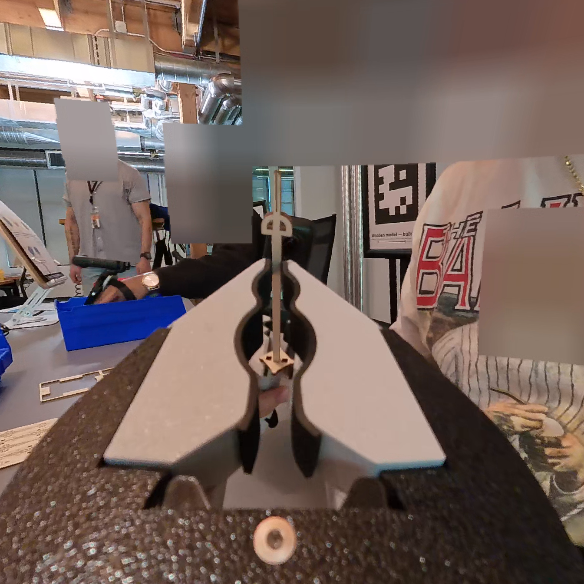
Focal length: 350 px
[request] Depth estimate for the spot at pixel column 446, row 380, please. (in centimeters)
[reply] Maybe 8.2cm.
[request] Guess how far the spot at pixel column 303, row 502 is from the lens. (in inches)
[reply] 11.0in, roughly.
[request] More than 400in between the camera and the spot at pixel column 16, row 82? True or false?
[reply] false
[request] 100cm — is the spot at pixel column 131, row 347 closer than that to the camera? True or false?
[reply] true
